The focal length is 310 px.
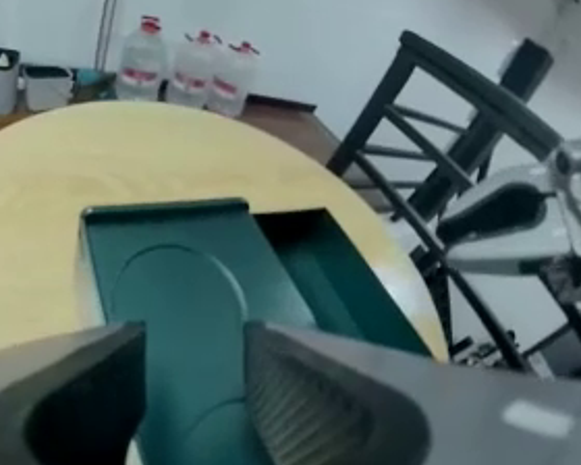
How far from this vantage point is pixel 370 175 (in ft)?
3.118

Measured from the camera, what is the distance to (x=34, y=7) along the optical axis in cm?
92.1

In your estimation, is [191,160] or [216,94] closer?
[191,160]

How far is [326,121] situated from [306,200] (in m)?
2.352

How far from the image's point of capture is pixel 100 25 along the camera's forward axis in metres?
1.194

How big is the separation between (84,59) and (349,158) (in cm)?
148.5

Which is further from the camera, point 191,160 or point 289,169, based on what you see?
point 289,169

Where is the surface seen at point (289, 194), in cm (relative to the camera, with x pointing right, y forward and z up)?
(0.0, 45.9, 5.5)

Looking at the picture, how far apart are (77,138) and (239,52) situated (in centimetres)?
158.6

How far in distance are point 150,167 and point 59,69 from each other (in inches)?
54.80

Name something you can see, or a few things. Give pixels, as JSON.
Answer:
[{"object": "box", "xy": [183, 297]}]

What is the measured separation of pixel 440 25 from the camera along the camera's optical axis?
7.908 ft

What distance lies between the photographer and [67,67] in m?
1.251

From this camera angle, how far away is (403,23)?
7.206ft

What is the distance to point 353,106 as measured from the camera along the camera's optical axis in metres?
2.649

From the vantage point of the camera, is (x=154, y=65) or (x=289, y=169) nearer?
(x=289, y=169)

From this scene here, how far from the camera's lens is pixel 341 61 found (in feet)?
7.244

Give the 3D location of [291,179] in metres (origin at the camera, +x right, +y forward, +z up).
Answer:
(0.003, 0.484, 0.080)
